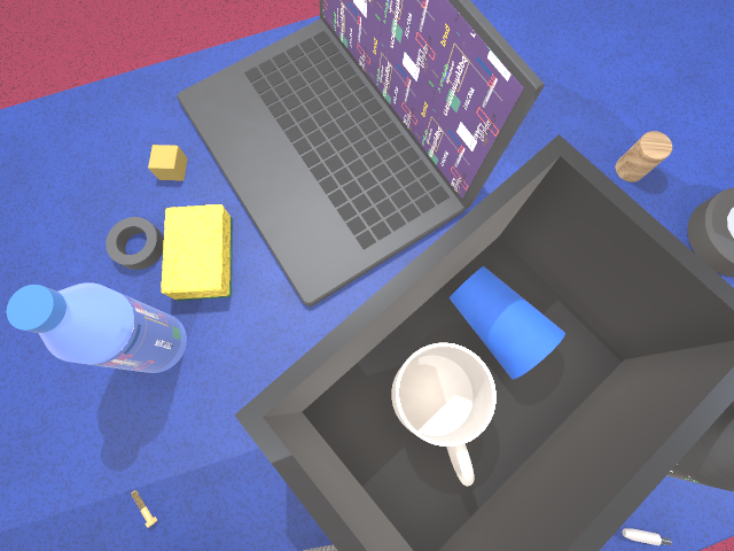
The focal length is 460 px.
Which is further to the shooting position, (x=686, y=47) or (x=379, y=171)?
(x=686, y=47)

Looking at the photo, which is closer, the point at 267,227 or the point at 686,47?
the point at 267,227

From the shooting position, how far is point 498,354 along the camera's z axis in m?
0.420

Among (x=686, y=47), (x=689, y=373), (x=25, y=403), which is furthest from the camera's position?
(x=686, y=47)

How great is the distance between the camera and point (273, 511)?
1.398 feet

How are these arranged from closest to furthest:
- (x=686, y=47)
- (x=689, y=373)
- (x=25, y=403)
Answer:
(x=689, y=373)
(x=25, y=403)
(x=686, y=47)

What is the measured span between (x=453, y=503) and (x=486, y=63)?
0.380 metres

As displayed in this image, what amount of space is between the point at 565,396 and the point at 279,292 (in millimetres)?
307

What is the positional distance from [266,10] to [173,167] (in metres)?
1.369

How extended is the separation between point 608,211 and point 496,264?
0.162 meters

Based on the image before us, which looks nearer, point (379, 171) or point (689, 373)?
point (689, 373)

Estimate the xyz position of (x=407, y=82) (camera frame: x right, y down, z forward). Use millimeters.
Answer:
(41, -195, 461)

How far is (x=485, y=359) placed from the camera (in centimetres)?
45.9

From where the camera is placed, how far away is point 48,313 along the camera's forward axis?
11.56 inches

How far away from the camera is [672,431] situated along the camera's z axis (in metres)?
0.283

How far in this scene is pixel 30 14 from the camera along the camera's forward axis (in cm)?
159.7

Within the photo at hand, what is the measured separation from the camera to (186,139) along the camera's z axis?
533mm

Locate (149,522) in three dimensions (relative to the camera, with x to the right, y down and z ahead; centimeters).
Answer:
(-19.8, 22.5, 41.6)

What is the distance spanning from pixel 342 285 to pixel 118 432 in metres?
0.261

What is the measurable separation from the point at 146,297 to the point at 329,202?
0.219 m

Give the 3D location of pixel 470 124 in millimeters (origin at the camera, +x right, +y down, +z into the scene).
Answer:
(92, -134, 406)

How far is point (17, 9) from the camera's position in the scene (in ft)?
5.260

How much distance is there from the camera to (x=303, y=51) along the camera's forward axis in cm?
55.0
